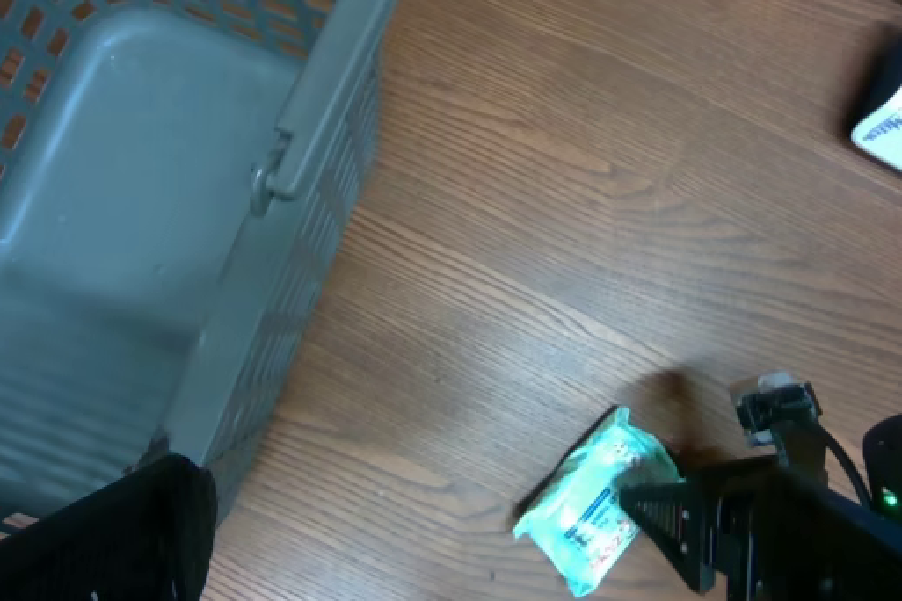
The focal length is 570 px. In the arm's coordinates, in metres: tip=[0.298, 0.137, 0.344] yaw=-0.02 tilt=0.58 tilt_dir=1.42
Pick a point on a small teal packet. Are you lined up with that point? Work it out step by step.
Small teal packet: pixel (575, 522)
Spot straight below the gripper: (436, 386)
Error right in the picture ≈ 0.104 m
Error up in the picture ≈ -0.097 m
Picture right, in the arm's axes = (cos(yaw), sin(yaw)) = (cos(-0.02), sin(-0.02)) = (1.000, -0.020)
Picture up, in the arm's axes = (-sin(yaw), cos(yaw)) = (0.020, 1.000)
Move = error right · picture right + error up · picture up = 0.104 · (1.000, -0.020) + (-0.097) · (0.020, 1.000) = (0.102, -0.099) m
New position = tip + move = (0.298, 0.137) + (0.102, -0.099) = (0.400, 0.038) m
Distance to move = √(0.102² + (-0.099)²) = 0.142 m
Lined up (within 0.02 m)? 0.142 ≥ 0.02, so no
